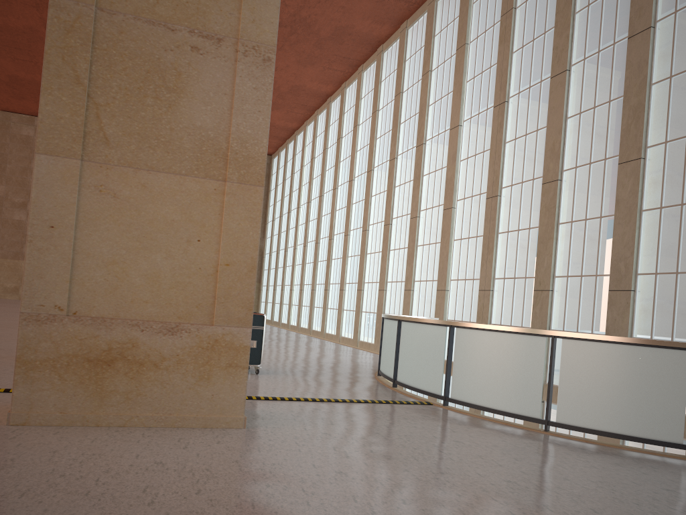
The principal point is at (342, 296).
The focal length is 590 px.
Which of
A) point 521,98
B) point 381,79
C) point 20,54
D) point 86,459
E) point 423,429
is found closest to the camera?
point 86,459

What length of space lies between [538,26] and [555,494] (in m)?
18.8

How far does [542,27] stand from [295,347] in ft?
50.3

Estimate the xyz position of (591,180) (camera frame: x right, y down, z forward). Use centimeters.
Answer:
(735, -341, 1751)

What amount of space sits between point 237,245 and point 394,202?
23.4 m

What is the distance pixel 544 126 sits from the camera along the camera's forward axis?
781 inches

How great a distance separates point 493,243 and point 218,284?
1538 centimetres

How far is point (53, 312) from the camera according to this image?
777 centimetres

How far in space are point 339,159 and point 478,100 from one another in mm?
17644

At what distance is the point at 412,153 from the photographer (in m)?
29.6

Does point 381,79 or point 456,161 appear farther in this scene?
point 381,79

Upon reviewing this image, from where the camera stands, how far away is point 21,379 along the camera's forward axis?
7.66 m

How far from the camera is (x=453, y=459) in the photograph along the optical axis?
7.81 meters

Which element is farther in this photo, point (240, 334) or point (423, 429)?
point (423, 429)

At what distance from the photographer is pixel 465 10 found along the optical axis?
25.4m

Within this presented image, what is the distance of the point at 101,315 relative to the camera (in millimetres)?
7991

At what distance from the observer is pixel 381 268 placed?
104 feet

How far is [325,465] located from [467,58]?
22.5m

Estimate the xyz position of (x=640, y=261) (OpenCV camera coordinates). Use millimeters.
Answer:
(7802, -922, 15532)

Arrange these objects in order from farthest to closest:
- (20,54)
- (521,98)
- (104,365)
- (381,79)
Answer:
(20,54) > (381,79) > (521,98) > (104,365)

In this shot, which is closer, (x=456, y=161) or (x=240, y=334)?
(x=240, y=334)

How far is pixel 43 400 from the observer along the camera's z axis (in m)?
7.74

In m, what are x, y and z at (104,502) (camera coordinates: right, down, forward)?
(-2.08, 1.79, 5.16)
